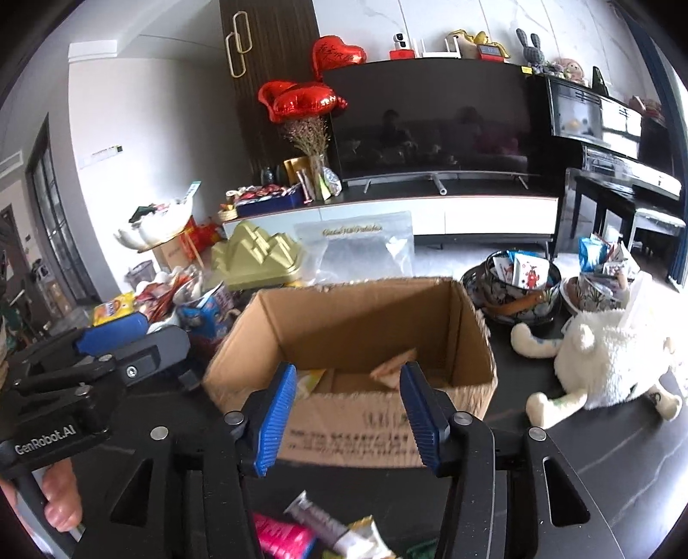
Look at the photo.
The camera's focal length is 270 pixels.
Q: I want the one farther from the camera, the spot at x=244, y=109 or the spot at x=385, y=90.
A: the spot at x=244, y=109
Q: I want the one farther from the camera, the spot at x=442, y=182 or the spot at x=231, y=172.
A: the spot at x=231, y=172
Q: I want the one farther from the camera, the spot at x=342, y=137 or the spot at x=550, y=219.
A: the spot at x=342, y=137
Q: Find the distance between the spot at x=459, y=181 and the camera. A rough figure will do. Say it as you would aloud.
A: one hundred thirty-three centimetres
Q: Report the point-to-point distance between the spot at x=385, y=90 and the spot at x=459, y=181. A rough figure will do. Say it as you would aloud.
A: sixty-eight centimetres
Q: Give the 3D distance separating the spot at x=342, y=137 and the spot at x=231, y=172. A rough figure will do. Say it as you would aloud.
A: two hundred twenty-seven centimetres
Q: Calculate the distance from the spot at x=244, y=109 to the spot at x=442, y=182. A rough figure will do. Say it as you would aloud.
A: one hundred thirty-eight centimetres
